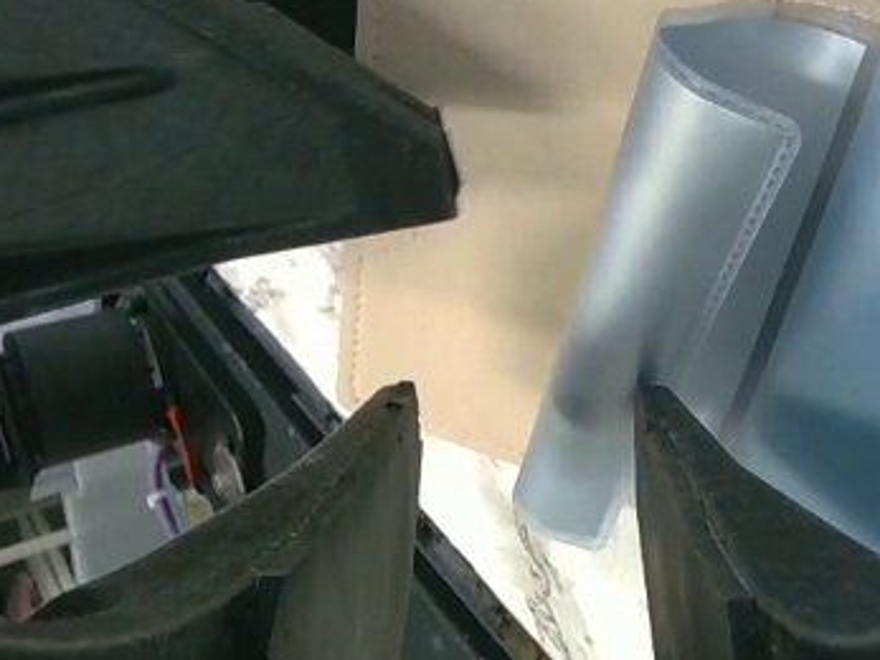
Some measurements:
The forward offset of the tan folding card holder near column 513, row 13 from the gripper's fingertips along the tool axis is 1.5 inches.
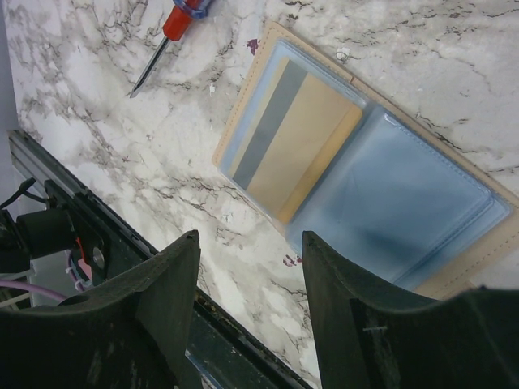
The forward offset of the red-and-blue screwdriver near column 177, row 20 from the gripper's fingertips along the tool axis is 5.6 inches.
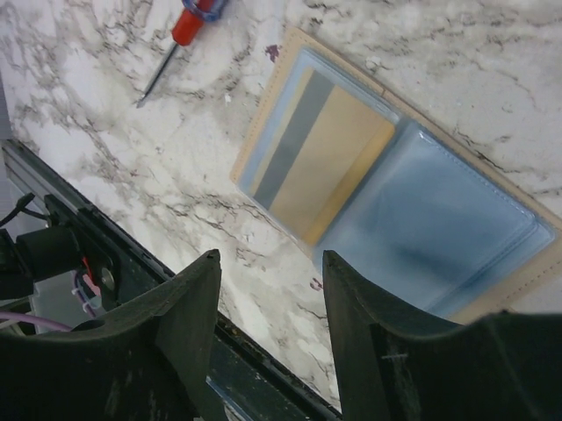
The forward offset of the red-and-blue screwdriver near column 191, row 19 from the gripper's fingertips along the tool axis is 5.3 inches.
